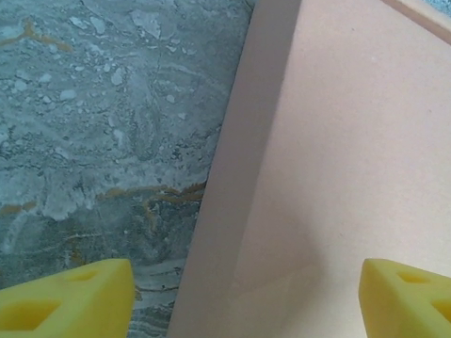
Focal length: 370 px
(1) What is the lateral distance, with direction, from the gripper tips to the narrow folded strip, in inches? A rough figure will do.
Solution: Right: 2 inches
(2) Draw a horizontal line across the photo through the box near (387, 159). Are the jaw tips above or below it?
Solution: Below
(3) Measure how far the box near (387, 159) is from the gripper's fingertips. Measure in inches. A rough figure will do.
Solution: 2 inches
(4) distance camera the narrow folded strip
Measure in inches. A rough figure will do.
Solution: 5 inches
